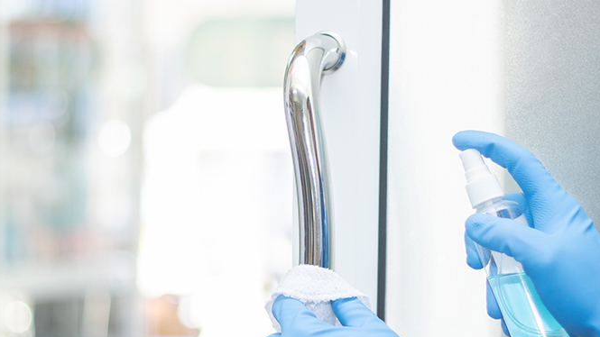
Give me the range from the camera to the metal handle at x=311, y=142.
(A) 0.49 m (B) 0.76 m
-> (A) 0.49 m
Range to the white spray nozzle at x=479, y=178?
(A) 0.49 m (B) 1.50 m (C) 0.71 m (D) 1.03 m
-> (A) 0.49 m
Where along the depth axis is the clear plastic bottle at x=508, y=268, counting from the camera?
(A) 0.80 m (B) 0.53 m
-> (B) 0.53 m
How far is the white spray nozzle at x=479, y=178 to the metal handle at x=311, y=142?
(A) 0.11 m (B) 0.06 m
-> (A) 0.11 m
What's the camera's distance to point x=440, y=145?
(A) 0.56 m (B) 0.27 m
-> (A) 0.56 m
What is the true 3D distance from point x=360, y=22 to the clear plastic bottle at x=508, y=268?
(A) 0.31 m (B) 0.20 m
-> (B) 0.20 m
